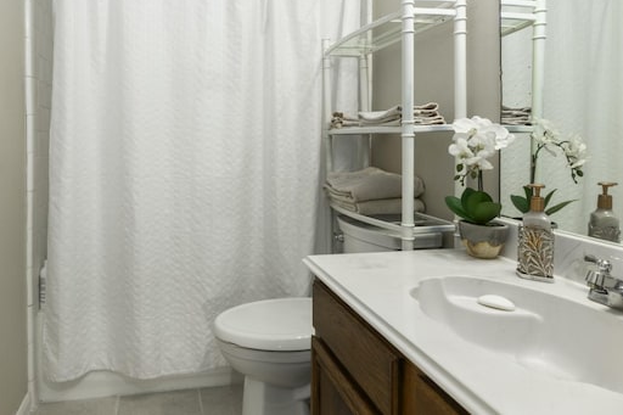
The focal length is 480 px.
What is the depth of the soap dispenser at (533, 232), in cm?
104.8
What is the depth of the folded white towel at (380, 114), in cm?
166.1
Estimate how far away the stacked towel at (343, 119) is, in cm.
199.0
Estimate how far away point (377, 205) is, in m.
1.743
